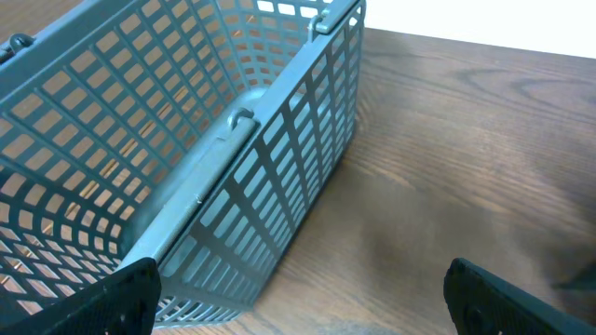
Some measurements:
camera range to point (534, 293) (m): 0.336
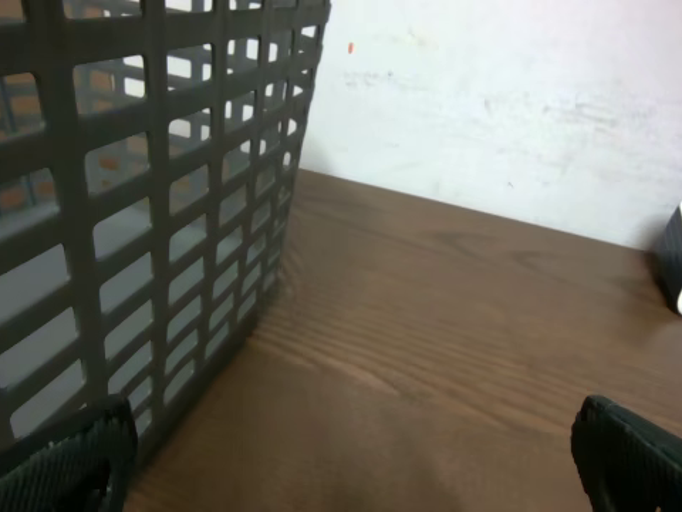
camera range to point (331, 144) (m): 0.620
